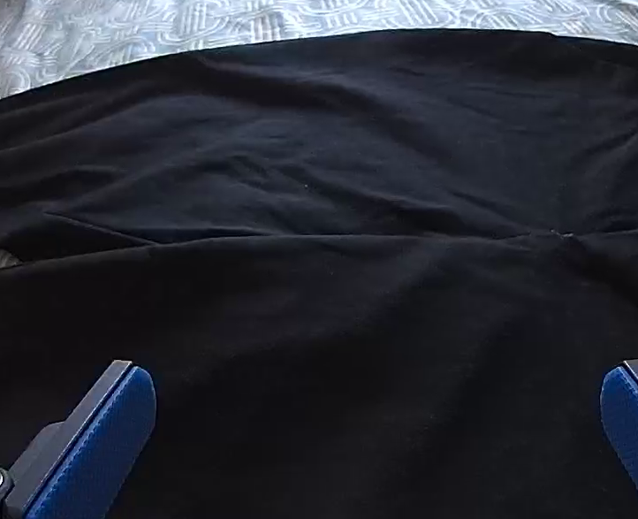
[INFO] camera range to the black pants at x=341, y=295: 22.8 cm.
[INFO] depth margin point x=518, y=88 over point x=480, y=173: 5.0 cm.
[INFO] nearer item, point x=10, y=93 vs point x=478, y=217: Point x=478, y=217.
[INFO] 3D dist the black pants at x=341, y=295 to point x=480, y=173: 11.7 cm.
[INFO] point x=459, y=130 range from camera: 31.6 cm.
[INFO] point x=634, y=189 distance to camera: 26.8 cm.
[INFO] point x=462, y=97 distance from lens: 33.9 cm.
